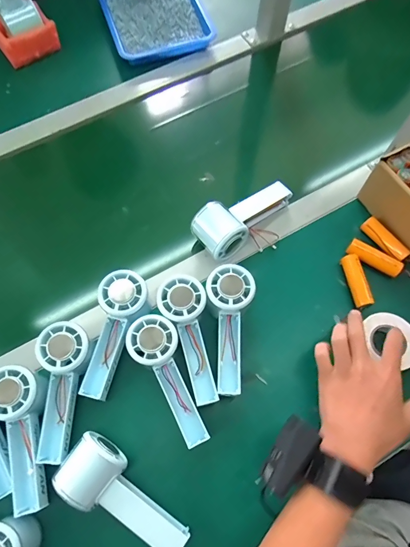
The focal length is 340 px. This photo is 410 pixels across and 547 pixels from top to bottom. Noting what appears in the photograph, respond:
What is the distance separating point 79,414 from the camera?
380 millimetres

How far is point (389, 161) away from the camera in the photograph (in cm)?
46.8

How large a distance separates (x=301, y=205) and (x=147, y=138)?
2.455ft

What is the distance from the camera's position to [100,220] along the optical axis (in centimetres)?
122.5

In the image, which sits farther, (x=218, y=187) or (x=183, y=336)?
(x=218, y=187)

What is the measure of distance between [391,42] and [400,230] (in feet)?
3.12

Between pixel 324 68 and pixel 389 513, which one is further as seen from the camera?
pixel 324 68

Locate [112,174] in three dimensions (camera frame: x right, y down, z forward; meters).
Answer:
(-0.306, -0.318, 1.158)

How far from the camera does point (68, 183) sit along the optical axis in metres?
1.14

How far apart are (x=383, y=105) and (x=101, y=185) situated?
1012 mm

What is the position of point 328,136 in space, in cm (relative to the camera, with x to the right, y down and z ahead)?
(48.7, -53.3, 145.9)

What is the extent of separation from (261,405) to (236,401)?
3.1cm

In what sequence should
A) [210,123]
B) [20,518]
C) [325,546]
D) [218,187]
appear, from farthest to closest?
[218,187], [210,123], [20,518], [325,546]

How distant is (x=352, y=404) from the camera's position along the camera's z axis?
347 mm

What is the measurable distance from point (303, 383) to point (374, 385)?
91mm

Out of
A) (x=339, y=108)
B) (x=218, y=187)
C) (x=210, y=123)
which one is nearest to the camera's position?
(x=210, y=123)

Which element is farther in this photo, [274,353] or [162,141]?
[162,141]

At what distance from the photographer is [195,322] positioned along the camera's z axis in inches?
15.93

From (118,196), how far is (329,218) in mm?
846

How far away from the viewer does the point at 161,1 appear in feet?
2.26

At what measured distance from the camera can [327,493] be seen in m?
0.29

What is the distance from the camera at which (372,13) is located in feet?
3.56

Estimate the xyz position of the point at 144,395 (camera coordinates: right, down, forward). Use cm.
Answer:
(-7.5, 15.2, 40.8)
